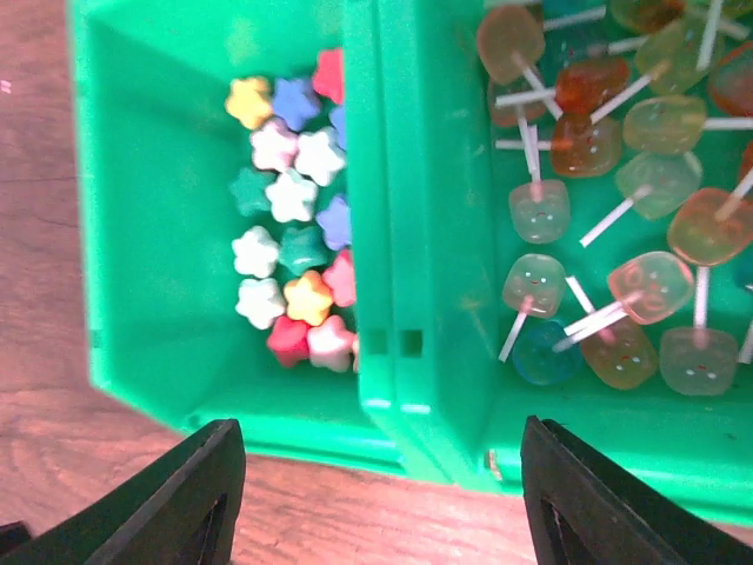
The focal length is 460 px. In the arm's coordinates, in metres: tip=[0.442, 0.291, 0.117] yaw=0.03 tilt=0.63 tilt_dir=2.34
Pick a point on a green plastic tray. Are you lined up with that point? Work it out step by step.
Green plastic tray: at (466, 403)
Going straight down, the gripper lands at: (414, 424)
Error right in the picture ≈ 0.007 m
Error up in the picture ≈ 0.001 m
Picture right, in the arm's axes = (cos(yaw), sin(yaw)) = (cos(0.03), sin(0.03)) = (1.000, 0.030)
Picture up, in the arm's axes = (-sin(yaw), cos(yaw)) = (-0.030, 1.000)
Move = error right · picture right + error up · picture up = 0.007 · (1.000, 0.030) + 0.001 · (-0.030, 1.000) = (0.007, 0.001) m
Target = tip + move = (0.442, 0.291) + (0.007, 0.001) = (0.449, 0.292) m
Distance to move = √(0.007² + 0.001²) = 0.007 m
Lined up (within 0.02 m)? 0.007 < 0.02, so yes
